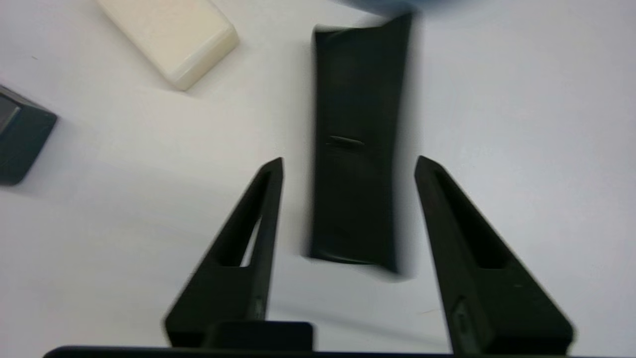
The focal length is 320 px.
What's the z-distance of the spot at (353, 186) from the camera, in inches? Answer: 9.3
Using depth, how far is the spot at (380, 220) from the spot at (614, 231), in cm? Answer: 22.5
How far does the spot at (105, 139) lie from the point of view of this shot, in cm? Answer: 25.7
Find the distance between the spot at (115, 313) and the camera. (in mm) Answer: 246
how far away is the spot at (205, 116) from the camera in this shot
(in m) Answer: 0.265
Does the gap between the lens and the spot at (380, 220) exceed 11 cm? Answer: Yes
